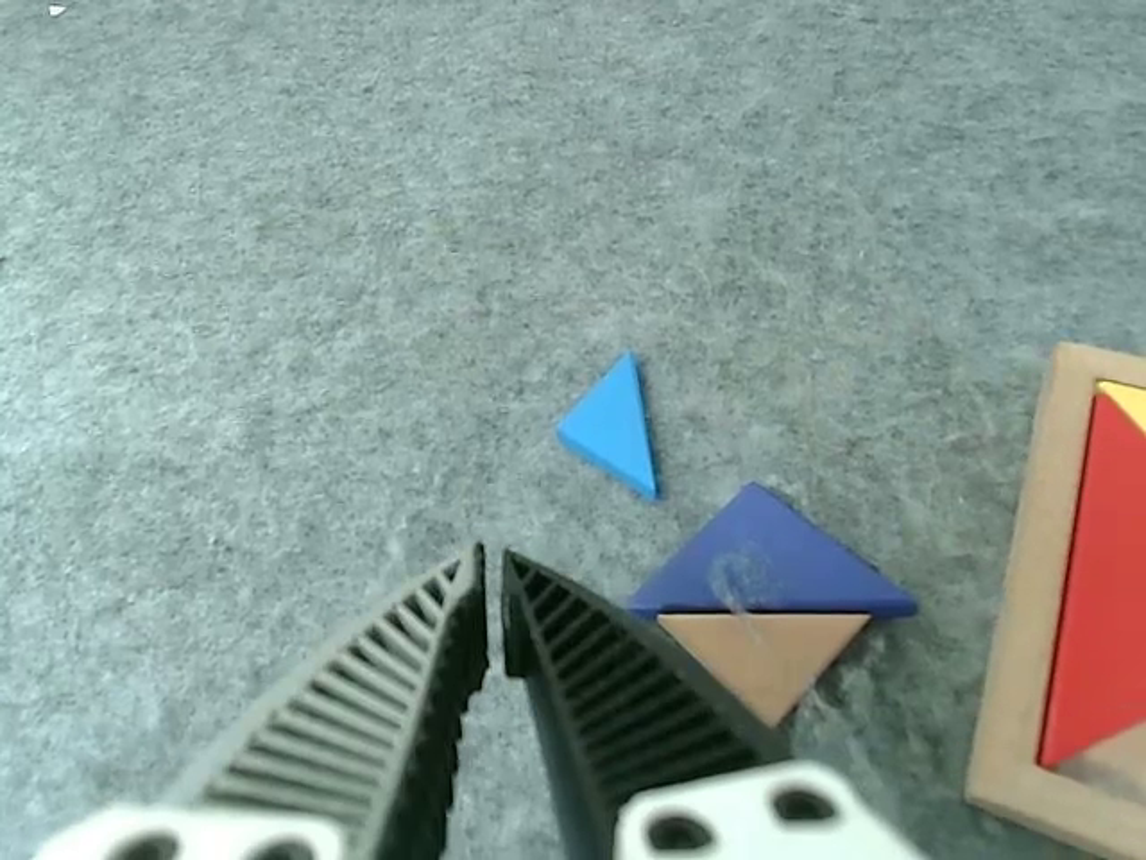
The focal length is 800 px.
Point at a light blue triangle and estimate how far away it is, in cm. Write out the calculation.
Position in the image: (613, 432)
Endpoints: (560, 439), (648, 424)
Span in pixels = sqrt((648 - 560)**2 + (439 - 424)**2) = 89 px
Real span ~ 2.5 cm
Depth = focal length * real span / span in pixels = 800 * 2.5 / 89 = 22.5 cm
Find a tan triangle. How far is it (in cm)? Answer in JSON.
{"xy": [769, 654], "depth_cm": 17.7}
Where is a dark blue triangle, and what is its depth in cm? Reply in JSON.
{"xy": [770, 565], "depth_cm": 18.8}
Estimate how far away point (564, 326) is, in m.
0.25
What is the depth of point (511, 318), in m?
0.25
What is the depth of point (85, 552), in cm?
23.2
